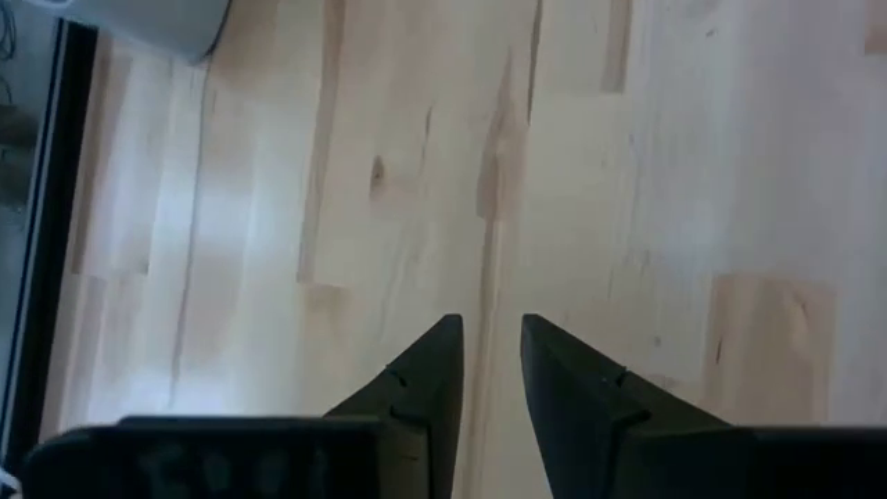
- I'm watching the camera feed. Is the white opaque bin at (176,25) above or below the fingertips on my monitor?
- Above
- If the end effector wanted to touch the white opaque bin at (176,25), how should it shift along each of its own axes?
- Left: 18.1 centimetres, then up: 9.5 centimetres, then forward: 21.4 centimetres
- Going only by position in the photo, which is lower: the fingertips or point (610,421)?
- Point (610,421)
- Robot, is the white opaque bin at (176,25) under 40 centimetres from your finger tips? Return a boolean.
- True
